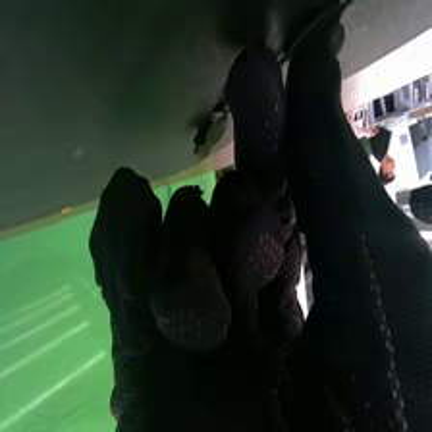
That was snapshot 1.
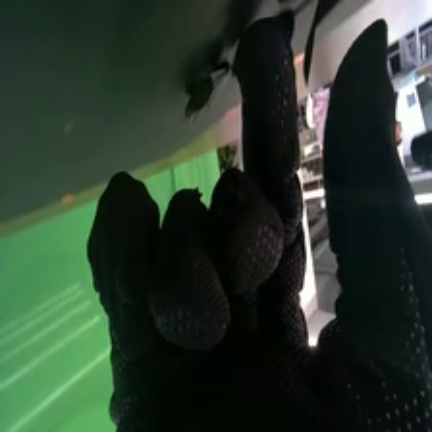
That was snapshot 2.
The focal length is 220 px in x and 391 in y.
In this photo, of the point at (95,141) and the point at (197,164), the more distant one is the point at (197,164).
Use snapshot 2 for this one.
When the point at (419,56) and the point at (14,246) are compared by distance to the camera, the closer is the point at (14,246).
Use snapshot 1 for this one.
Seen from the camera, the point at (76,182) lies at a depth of 6.7in.
